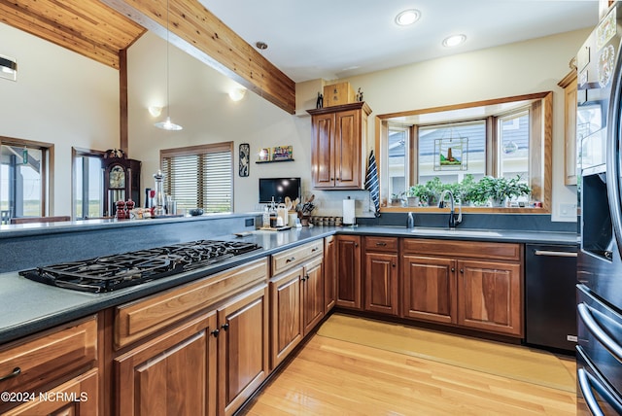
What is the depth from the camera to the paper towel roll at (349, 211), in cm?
333.6
